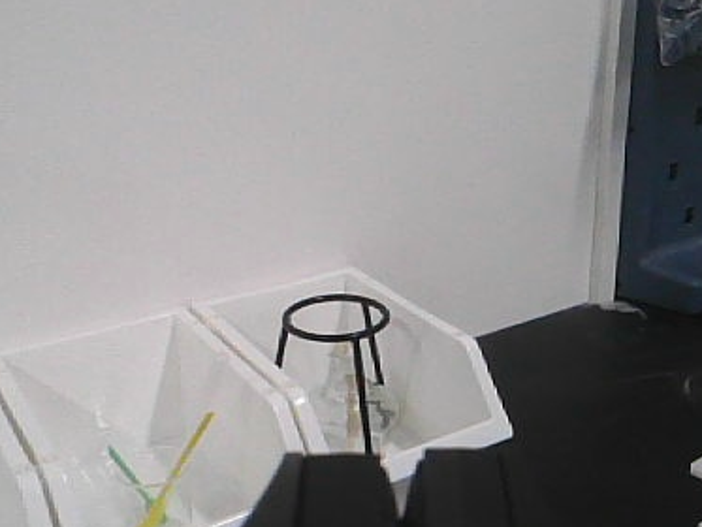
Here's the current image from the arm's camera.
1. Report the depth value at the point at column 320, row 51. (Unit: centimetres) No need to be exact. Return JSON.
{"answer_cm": 76}
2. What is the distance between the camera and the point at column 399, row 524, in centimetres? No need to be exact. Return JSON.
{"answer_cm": 10}
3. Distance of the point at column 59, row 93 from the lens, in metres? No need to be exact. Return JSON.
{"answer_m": 0.67}
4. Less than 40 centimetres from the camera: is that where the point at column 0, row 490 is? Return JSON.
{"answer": false}
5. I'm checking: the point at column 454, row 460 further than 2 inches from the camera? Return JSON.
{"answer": true}
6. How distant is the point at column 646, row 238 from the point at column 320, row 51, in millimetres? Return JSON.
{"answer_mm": 439}
